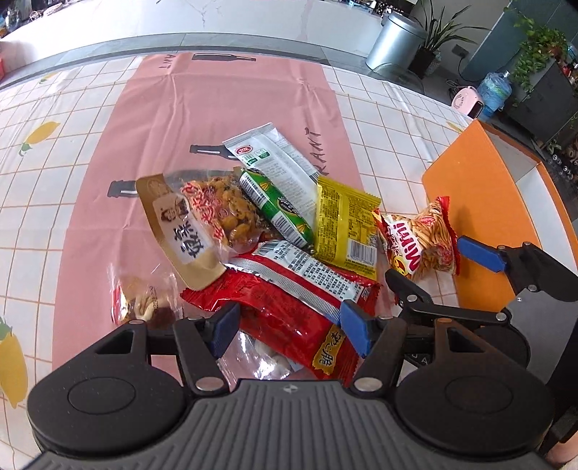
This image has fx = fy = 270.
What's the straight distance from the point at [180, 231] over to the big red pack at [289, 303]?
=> 9.2 centimeters.
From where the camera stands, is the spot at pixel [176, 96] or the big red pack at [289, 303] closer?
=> The big red pack at [289, 303].
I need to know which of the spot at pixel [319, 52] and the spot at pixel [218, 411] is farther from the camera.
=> The spot at pixel [319, 52].
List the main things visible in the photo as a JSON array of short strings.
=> ["large red packet", "yellow packet", "green packet", "white packet", "brown and cream packet", "clear-wrapped snacks", "cardboard box", "black gripper", "tablecloth", "metal bin", "potted plant", "water bottle"]
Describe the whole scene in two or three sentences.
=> A black gripper reaches over a pile of colourful packaged snacks on a table covered with a grid-patterned cloth and a pink strip. An open cardboard box stands on the right side of the table. Beyond the table, a metal bin, plants and a large water bottle can be seen.
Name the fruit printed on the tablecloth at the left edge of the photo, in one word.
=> Lemon
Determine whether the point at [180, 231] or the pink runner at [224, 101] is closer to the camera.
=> The point at [180, 231].
